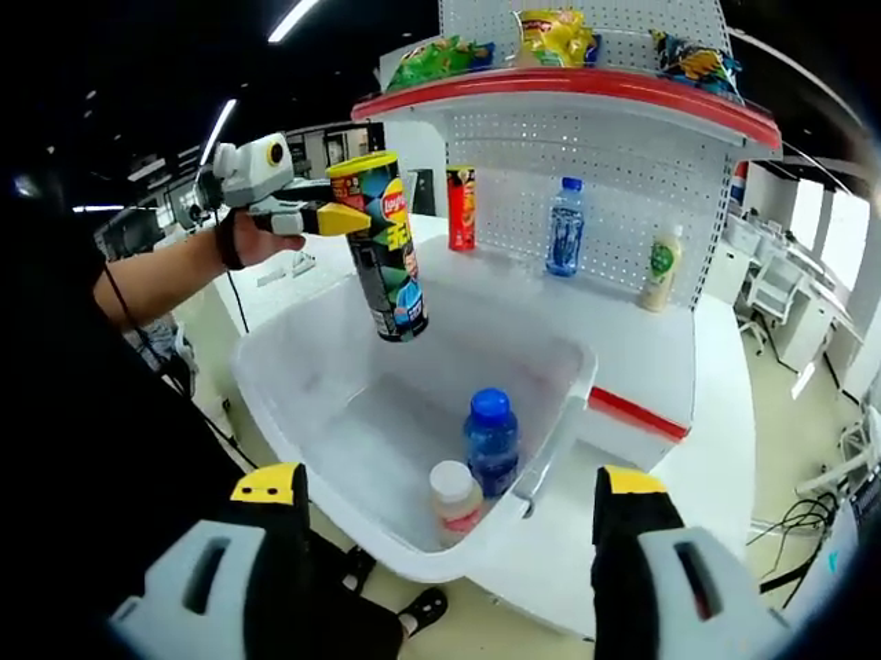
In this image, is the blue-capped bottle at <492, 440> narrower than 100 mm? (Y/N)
Y
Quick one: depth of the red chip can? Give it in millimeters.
631
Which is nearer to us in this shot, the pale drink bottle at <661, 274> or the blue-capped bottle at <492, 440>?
blue-capped bottle
